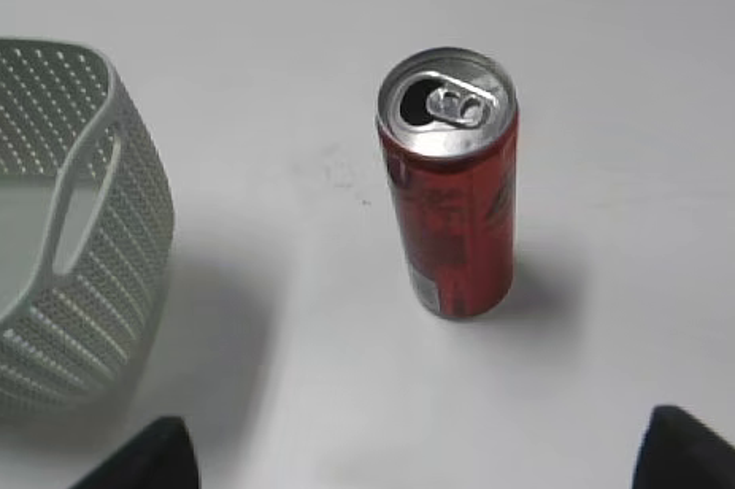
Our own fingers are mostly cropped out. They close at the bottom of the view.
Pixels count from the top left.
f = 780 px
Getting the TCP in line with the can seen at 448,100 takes 1.5 cm right and 2.5 cm up.
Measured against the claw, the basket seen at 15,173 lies left.
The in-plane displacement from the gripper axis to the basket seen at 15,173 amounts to 19.9 cm left and 2.8 cm down.
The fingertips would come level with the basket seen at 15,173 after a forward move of 29.7 cm.
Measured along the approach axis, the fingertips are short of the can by 19.2 cm.
